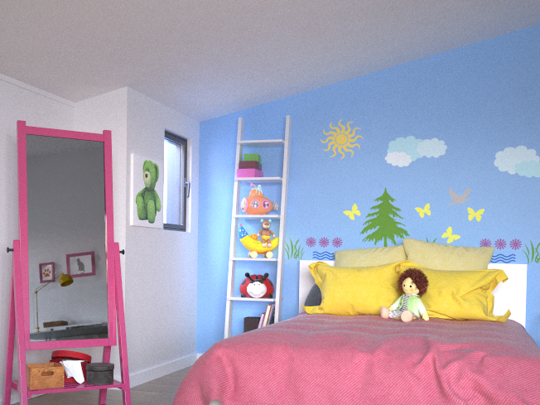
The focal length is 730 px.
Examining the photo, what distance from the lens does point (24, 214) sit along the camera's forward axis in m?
3.61

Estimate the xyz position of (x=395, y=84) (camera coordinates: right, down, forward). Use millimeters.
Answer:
(880, -824, 5290)

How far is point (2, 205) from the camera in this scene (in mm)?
3882

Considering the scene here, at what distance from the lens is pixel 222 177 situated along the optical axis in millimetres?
5587

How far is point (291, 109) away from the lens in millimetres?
5480

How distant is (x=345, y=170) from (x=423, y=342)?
2.28 meters

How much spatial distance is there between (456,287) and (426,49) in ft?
5.54

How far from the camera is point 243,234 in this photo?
205 inches

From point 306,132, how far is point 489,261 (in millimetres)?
1596

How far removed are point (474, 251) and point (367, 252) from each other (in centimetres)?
70

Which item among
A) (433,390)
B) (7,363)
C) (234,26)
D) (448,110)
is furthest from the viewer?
(448,110)

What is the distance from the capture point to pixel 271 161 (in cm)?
550

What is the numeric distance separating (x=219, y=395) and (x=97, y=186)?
1385 mm

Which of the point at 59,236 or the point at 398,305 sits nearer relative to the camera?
the point at 59,236

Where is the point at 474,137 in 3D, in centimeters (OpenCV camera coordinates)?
(139, -44, 512)

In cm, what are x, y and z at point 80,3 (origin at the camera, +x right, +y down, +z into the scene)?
(-83, -87, 332)

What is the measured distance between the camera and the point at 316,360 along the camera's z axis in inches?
124

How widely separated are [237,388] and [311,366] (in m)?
0.34

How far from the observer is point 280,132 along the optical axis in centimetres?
549

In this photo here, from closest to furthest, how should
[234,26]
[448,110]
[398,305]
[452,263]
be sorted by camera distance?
[234,26] → [398,305] → [452,263] → [448,110]

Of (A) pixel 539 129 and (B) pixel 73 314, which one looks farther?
(A) pixel 539 129

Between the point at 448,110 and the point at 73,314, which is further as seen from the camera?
the point at 448,110

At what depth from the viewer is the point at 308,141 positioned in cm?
543
